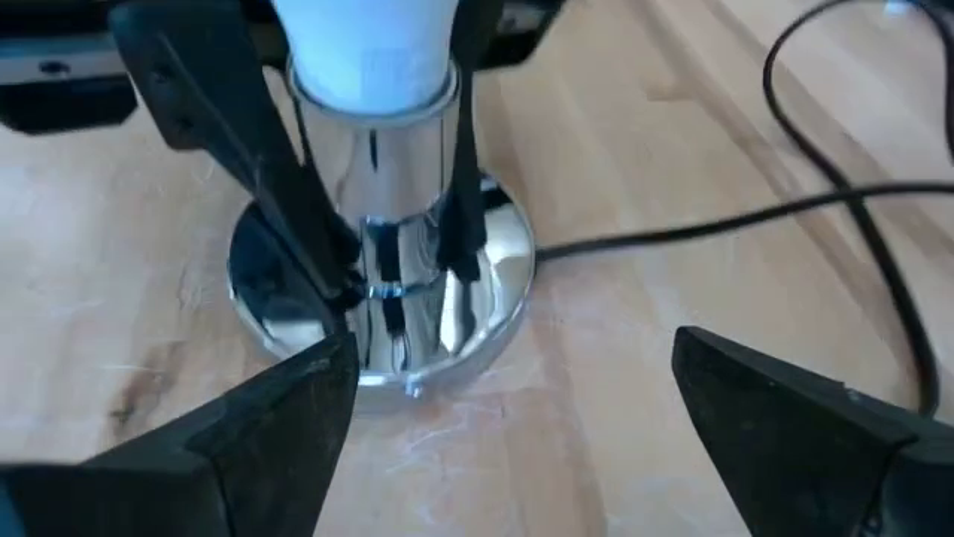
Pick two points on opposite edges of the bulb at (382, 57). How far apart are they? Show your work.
Physical size ~ 3.1 cm
Edges: (294, 57), (449, 57)
Size in pixels = 449 - 294 = 155 px
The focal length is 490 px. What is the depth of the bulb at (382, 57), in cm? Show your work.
Distance from the camera = focal length * physical size / size in pixels = 490 * 3.1 / 155 = 9.8 cm
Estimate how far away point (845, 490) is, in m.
0.065
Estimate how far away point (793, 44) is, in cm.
27.6
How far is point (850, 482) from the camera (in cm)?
6.5
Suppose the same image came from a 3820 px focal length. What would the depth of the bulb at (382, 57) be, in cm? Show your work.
Distance from the camera = focal length * physical size / size in pixels = 3820 * 3.1 / 155 = 76.4 cm
